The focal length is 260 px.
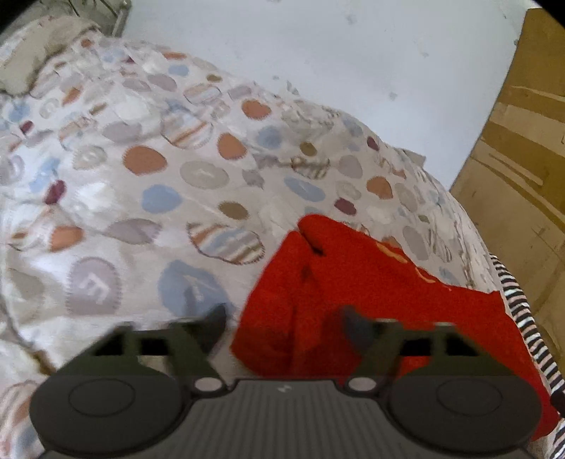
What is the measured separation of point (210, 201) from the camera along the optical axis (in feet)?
1.008

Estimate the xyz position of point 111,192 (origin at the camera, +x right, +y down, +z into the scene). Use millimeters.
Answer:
(-207, -63, 257)

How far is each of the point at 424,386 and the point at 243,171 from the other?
38.2 centimetres

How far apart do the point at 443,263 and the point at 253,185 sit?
37.6cm

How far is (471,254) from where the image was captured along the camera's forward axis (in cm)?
50.5

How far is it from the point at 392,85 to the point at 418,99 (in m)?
0.163

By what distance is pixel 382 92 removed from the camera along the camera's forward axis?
1.153 meters

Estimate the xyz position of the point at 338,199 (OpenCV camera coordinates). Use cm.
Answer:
(8.7, -7.6, 42.4)

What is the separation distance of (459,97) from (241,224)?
60.70 inches

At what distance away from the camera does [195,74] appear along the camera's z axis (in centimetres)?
48.8

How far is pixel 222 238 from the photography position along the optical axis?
26.6 centimetres

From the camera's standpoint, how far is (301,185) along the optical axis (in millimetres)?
419

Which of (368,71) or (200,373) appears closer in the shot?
(200,373)

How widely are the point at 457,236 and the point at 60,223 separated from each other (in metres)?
0.734

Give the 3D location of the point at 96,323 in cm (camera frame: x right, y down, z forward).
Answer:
(-14.4, 6.0, 15.4)

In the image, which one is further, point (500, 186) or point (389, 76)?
point (389, 76)

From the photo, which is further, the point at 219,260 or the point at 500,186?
the point at 500,186

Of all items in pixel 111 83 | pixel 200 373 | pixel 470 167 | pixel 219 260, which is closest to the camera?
pixel 200 373

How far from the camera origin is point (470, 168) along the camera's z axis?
4.010 feet

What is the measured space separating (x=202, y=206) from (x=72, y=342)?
0.677ft

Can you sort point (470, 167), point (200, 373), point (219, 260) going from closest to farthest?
point (200, 373) → point (219, 260) → point (470, 167)

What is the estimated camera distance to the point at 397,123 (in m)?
1.235

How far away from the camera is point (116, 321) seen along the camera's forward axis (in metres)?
0.161
